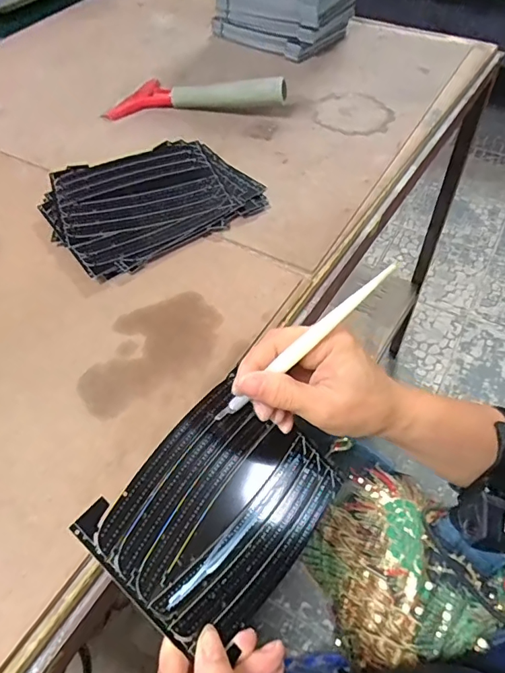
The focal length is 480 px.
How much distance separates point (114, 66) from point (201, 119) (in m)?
0.205

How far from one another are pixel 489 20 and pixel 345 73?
41.89 inches

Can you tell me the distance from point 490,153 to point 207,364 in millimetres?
1748

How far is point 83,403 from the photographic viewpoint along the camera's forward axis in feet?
1.087

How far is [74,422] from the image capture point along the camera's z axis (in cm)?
32.2

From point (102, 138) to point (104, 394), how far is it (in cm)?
34.8

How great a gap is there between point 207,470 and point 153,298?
0.154 m

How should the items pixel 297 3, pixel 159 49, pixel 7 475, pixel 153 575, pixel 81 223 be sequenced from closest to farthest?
pixel 153 575
pixel 7 475
pixel 81 223
pixel 297 3
pixel 159 49

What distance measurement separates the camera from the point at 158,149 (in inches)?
20.53

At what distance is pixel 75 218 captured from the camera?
441 mm

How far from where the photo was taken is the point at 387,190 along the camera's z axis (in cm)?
49.7

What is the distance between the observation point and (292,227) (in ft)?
1.472

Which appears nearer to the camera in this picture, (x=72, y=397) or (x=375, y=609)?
(x=72, y=397)

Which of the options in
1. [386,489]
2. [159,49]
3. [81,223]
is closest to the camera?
[81,223]

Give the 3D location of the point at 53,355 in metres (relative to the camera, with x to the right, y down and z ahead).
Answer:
(-0.150, 0.014, 0.359)

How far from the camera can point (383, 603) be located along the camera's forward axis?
454 mm

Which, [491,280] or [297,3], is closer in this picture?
[297,3]

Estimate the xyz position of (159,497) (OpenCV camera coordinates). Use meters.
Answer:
(-0.055, 0.096, 0.284)

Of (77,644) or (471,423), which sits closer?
(77,644)

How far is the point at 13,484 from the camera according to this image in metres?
0.296

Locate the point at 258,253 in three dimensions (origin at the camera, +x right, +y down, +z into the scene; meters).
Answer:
(0.006, -0.075, 0.428)

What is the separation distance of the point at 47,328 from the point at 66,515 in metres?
0.153

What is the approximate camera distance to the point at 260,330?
37.0cm
